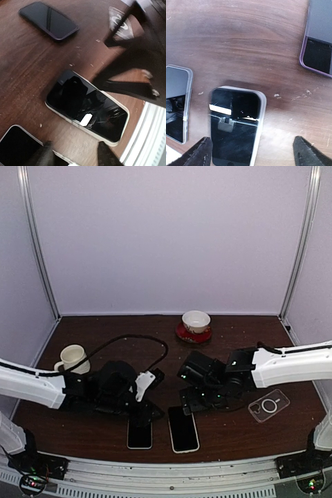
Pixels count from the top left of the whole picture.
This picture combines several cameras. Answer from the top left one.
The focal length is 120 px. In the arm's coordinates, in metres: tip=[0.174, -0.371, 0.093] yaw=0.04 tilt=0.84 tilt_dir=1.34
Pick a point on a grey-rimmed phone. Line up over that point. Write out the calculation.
Grey-rimmed phone: at (17, 148)
Where the gripper would land: (59, 139)
Gap right in the picture ≈ -0.065 m
Gap up in the picture ≈ -0.018 m
Picture right, in the arm's axes = (cos(yaw), sin(yaw)) = (cos(0.04), sin(0.04)) = (0.999, 0.040)
Picture up, in the arm's axes = (-sin(yaw), cos(yaw)) = (-0.040, 0.999)
Move = gap right * picture right + gap up * picture up = -0.065 * (0.999, 0.040) + (-0.018) * (-0.040, 0.999) = (-0.064, -0.021) m
Goal = tip + move = (0.174, -0.371) + (-0.064, -0.021) = (0.110, -0.392) m
Length of the move = sqrt((-0.064)^2 + (-0.021)^2) = 0.067 m
Lined up already (within 0.02 m)? 0.067 >= 0.02, so no
